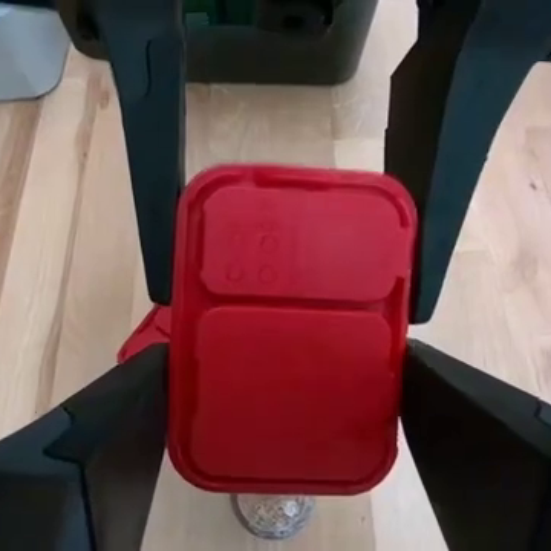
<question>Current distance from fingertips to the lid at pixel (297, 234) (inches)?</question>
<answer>about 1.2 inches</answer>
